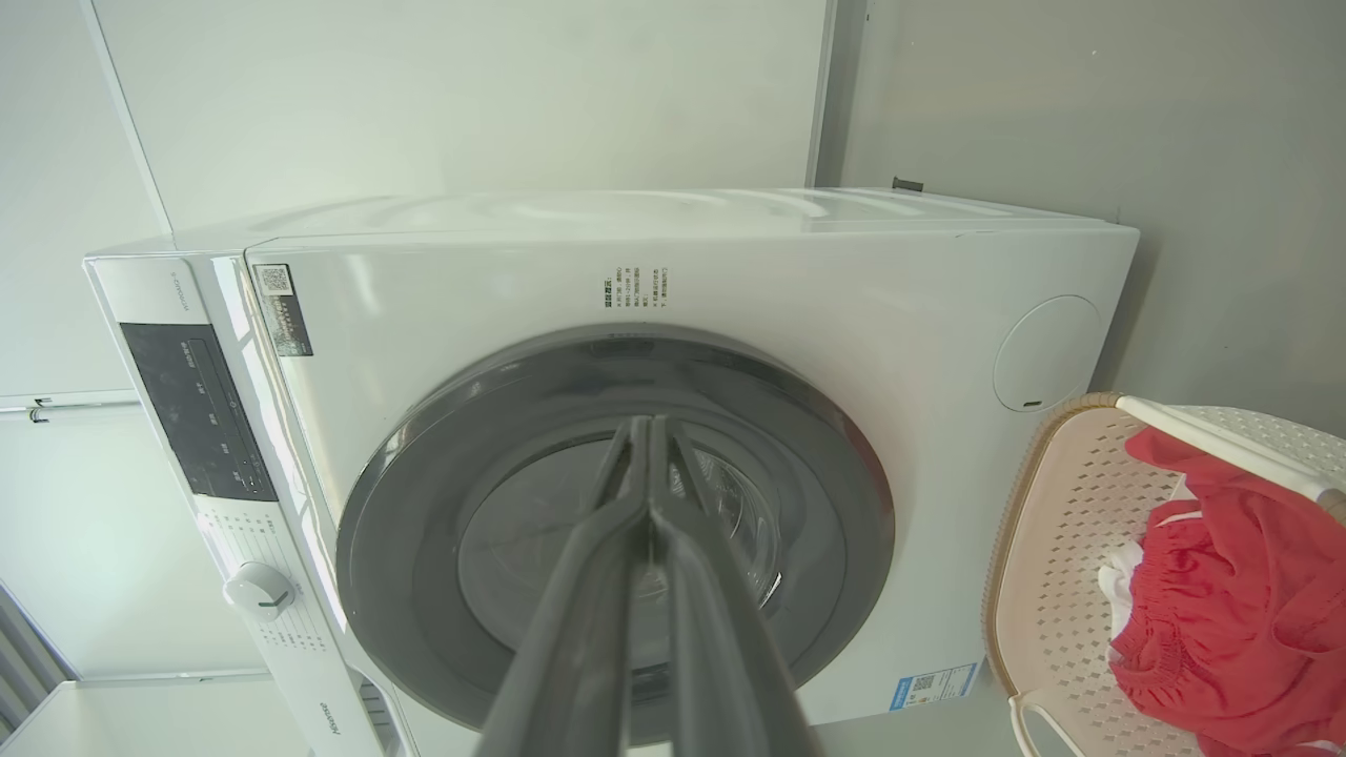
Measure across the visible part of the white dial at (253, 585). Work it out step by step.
Physical span ≈ 5.8 cm
Opposite edges: (238, 570), (280, 613)
Span in the image = √((280 - 238)² + (613 - 570)²) = 60 px
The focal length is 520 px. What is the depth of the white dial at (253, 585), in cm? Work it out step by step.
Depth = focal length · physical span / span in the image = 520 · 5.8 / 60 = 50.3 cm
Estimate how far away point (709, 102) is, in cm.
86.7
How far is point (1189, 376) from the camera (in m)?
0.412
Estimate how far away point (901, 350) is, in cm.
43.4
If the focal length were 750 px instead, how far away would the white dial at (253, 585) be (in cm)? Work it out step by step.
Depth = focal length · physical span / span in the image = 750 · 5.8 / 60 = 72.5 cm
